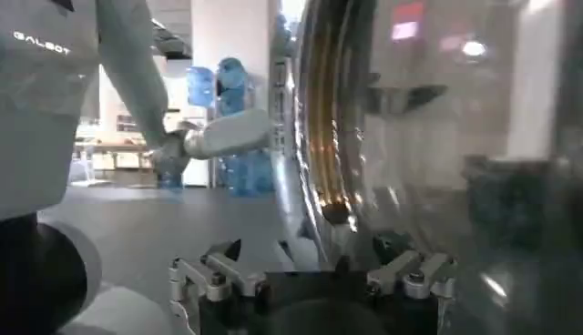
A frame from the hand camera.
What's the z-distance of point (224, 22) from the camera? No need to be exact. 6.57 metres
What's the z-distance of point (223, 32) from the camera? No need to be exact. 6.57 metres
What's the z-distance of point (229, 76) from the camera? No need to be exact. 6.15 metres
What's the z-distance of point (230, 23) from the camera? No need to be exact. 6.59 metres
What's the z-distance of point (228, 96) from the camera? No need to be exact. 6.11 metres
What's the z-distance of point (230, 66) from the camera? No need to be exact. 6.19 metres
